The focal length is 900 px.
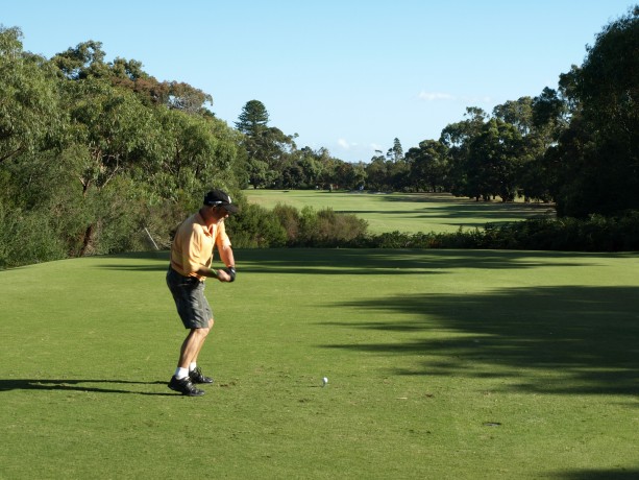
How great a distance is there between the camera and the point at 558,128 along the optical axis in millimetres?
79875

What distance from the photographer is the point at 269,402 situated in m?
8.60

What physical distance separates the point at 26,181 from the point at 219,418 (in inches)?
1367

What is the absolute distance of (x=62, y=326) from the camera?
1377cm

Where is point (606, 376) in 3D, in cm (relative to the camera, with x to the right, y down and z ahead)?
(314, 149, 986)

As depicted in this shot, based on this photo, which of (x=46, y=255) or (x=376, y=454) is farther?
(x=46, y=255)

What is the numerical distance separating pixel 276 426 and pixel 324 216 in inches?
2117

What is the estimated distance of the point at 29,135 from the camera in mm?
35062

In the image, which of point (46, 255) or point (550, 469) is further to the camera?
point (46, 255)

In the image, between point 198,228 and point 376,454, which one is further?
point 198,228

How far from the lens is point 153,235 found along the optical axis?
50969mm

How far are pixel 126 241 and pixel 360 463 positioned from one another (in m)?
42.1

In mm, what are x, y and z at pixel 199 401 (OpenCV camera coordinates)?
(-1159, 1556, 8688)

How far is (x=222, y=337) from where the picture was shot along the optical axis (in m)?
12.8

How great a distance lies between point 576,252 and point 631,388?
1185 inches

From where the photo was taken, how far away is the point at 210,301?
17.5 m

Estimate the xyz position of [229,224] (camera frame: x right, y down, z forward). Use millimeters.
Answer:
(-5681, -958, 56969)

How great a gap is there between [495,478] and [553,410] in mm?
2234

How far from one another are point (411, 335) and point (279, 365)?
315 centimetres

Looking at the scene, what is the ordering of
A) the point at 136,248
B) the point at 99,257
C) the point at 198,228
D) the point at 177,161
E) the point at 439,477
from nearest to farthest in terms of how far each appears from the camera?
1. the point at 439,477
2. the point at 198,228
3. the point at 99,257
4. the point at 136,248
5. the point at 177,161

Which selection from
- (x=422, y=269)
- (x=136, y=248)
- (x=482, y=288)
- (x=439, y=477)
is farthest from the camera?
(x=136, y=248)

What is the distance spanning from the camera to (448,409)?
832 cm

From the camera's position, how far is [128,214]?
46812 millimetres
